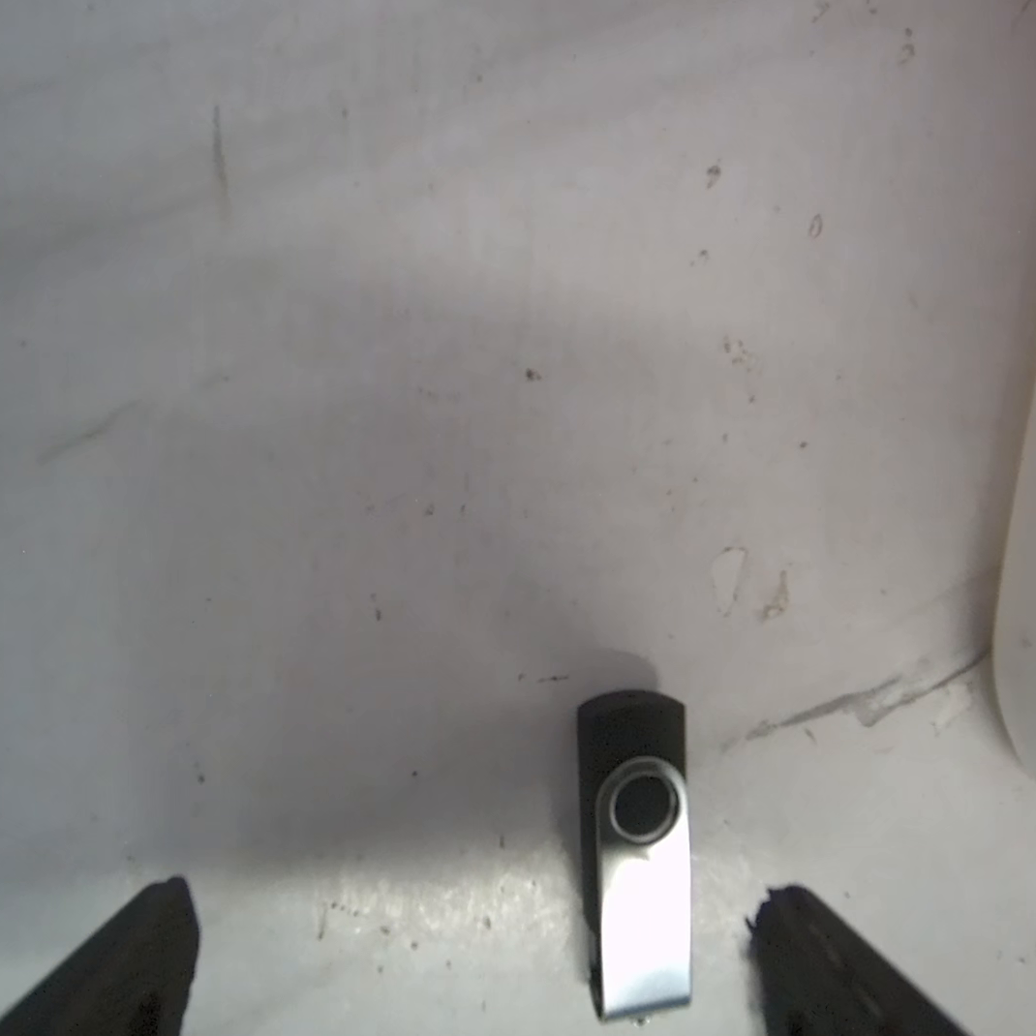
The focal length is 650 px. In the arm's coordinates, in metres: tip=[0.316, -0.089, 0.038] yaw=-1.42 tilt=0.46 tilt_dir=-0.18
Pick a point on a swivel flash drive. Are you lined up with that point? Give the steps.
Swivel flash drive: pixel (637, 854)
Where the gripper would land: (467, 845)
Offset right in the image ≈ 0.029 m
Offset up in the image ≈ 0.002 m
Image right, in the arm's axes = (cos(yaw), sin(yaw)) = (cos(-1.42), sin(-1.42)) = (0.150, -0.989)
Image up, in the arm's axes = (-sin(yaw), cos(yaw)) = (0.989, 0.150)
Move = offset right * image right + offset up * image up = 0.029 * (0.150, -0.989) + 0.002 * (0.989, 0.150) = (0.006, -0.028) m
Target = tip + move = (0.316, -0.089) + (0.006, -0.028) = (0.322, -0.117) m
Distance to move = sqrt(0.006^2 + (-0.028)^2) = 0.029 m
Lined up (within 0.02 m)? 0.029 >= 0.02, so no
